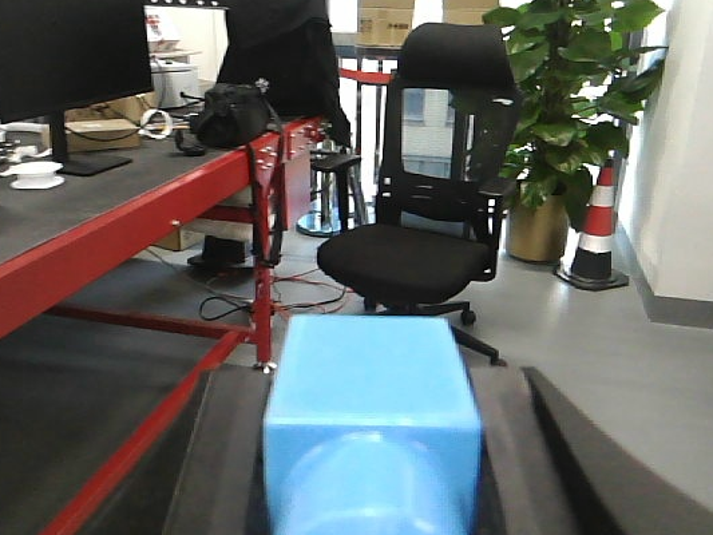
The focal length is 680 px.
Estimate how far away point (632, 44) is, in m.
2.821
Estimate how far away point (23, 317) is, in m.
1.117
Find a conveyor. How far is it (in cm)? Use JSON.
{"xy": [99, 240], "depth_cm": 129.9}
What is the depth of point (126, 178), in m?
1.567
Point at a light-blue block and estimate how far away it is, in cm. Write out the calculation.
Pixel: (372, 395)
Endpoints: (264, 447), (480, 447)
Size in pixels = 480 - 264 = 216 px
True size ~ 2.7 cm
Distance from the camera = focal length * true size / size in pixels = 680 * 2.7 / 216 = 8.5 cm
